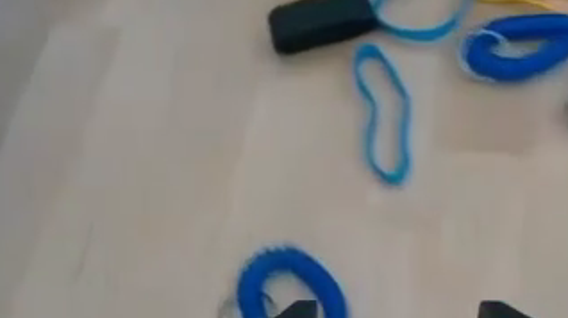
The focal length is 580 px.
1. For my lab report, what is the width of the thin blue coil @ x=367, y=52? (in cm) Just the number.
2.2
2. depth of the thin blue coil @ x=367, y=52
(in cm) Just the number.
30.4
